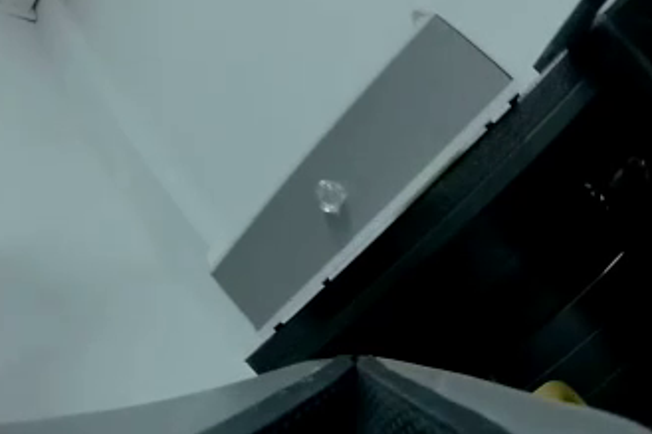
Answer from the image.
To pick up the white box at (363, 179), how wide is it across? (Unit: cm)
approx. 6.6 cm

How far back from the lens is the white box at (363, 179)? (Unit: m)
approx. 0.178 m

